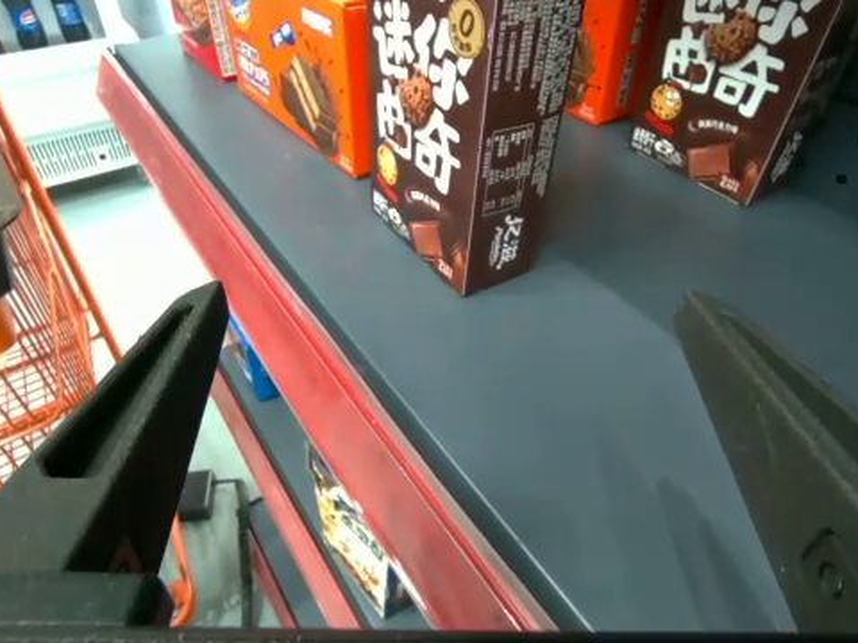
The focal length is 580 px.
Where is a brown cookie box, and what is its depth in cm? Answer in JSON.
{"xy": [460, 145], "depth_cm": 26.9}
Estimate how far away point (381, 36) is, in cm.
28.1
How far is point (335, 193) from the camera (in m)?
0.369
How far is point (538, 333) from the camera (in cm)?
28.4
